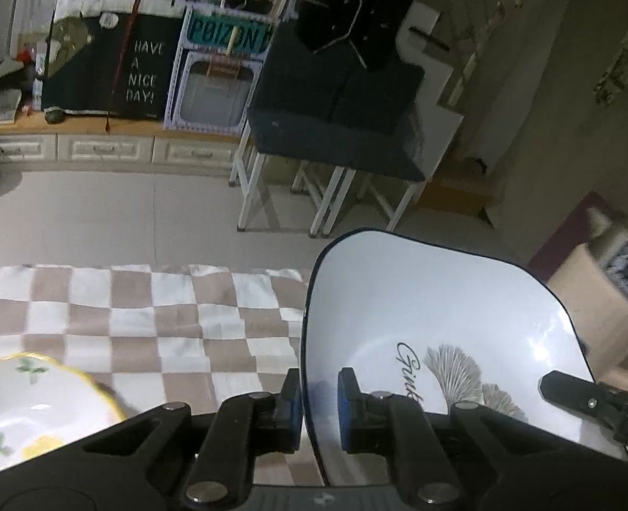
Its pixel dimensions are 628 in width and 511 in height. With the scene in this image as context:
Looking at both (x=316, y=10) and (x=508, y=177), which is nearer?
(x=316, y=10)

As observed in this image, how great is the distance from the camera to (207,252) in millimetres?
1553

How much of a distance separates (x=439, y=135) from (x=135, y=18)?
5.581 ft

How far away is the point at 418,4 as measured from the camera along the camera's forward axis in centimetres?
153.7

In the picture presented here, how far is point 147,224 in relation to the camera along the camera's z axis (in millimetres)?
1548

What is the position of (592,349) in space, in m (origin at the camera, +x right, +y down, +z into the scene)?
(0.313, 0.099, 0.351)

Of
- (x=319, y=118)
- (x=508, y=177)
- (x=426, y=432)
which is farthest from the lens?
(x=508, y=177)

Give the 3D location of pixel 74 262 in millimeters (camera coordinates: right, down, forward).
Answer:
(-894, 11, 1273)

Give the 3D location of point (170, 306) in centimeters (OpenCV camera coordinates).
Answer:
(-12.6, 4.3, 32.6)

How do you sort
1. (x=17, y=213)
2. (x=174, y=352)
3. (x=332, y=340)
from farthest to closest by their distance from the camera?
(x=17, y=213) → (x=174, y=352) → (x=332, y=340)

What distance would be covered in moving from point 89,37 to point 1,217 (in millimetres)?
850

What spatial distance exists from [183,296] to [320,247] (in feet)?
4.865

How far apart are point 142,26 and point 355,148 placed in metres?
1.110

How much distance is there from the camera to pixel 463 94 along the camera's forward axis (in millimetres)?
2036

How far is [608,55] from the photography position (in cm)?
169.3

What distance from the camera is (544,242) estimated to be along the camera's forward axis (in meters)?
2.271

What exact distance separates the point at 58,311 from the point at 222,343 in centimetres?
14.7

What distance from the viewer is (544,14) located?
1885mm

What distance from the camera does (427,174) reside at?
2281mm

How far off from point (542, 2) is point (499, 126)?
3.173 ft

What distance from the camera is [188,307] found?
332 mm

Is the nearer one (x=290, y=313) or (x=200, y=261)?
(x=290, y=313)

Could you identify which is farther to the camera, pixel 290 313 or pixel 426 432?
pixel 290 313
